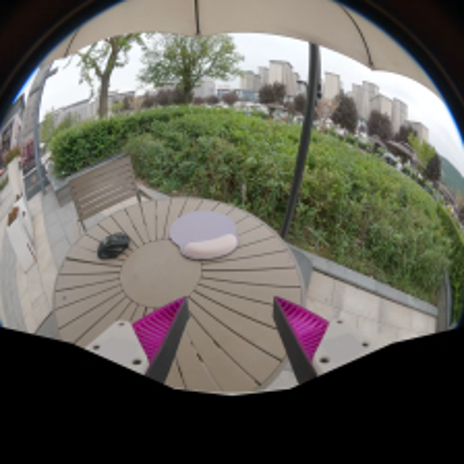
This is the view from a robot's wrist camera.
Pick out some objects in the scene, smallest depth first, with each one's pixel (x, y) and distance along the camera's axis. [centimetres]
1. purple mouse pad: [204, 226]; 62.5 cm
2. green tree: [119, 106]; 346.5 cm

